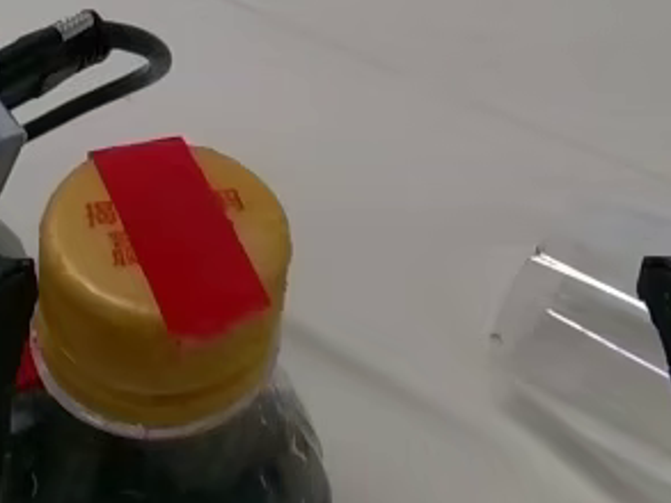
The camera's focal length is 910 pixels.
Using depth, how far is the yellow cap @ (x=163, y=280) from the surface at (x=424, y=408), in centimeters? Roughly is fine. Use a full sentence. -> The segment joining the yellow cap @ (x=163, y=280) and the surface at (x=424, y=408) has a length of 20 cm.
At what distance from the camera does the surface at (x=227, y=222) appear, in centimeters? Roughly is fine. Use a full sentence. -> The surface at (x=227, y=222) is at a depth of 10 cm.
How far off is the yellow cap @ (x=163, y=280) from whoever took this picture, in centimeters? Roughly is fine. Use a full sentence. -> In camera coordinates, the yellow cap @ (x=163, y=280) has a depth of 10 cm.
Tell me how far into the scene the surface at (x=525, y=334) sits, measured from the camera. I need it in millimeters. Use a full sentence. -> The surface at (x=525, y=334) appears at a camera distance of 305 mm.
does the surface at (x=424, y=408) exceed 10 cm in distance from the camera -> Yes
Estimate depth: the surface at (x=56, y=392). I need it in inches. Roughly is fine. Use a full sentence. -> The surface at (x=56, y=392) sits 4 in from the camera.
